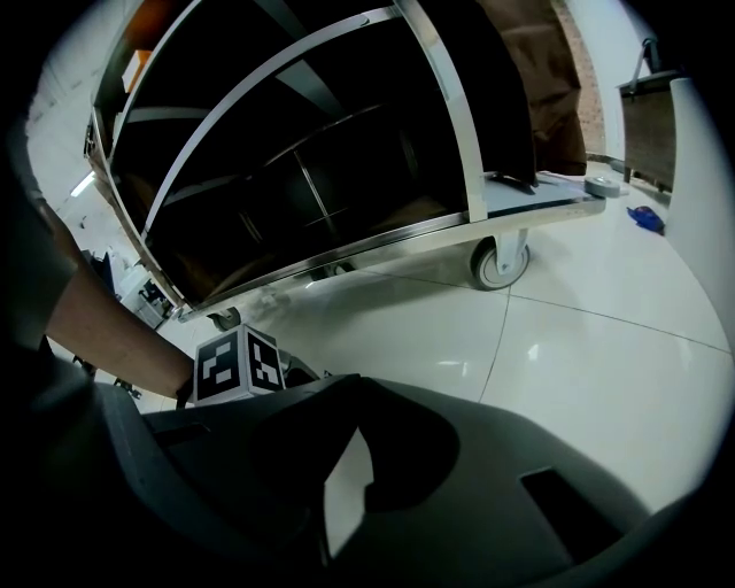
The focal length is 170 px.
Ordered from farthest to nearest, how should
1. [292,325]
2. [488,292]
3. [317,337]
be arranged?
1. [292,325]
2. [317,337]
3. [488,292]

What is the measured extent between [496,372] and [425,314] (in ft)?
0.546

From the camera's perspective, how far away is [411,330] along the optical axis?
0.315 m

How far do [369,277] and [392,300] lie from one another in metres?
0.131

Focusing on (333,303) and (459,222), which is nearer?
(459,222)

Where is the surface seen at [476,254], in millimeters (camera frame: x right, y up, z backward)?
(197, 67, -270)

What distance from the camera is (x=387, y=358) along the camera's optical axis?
11.25 inches

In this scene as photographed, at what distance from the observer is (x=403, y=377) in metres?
0.249

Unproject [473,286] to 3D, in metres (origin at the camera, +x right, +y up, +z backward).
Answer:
(0.237, 0.012, -0.338)

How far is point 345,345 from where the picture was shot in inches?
13.46

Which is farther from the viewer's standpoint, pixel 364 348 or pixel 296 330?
pixel 296 330

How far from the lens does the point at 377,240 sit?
231mm

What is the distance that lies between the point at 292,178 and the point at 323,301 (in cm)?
44.5

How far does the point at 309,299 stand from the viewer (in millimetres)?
519

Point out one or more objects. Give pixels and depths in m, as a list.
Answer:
- wheeled metal shelf cart (346, 173): 0.494 m
- caster (500, 263): 0.252 m

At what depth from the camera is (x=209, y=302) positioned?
1.221ft

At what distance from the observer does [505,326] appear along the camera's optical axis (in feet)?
0.794

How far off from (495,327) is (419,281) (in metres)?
0.204
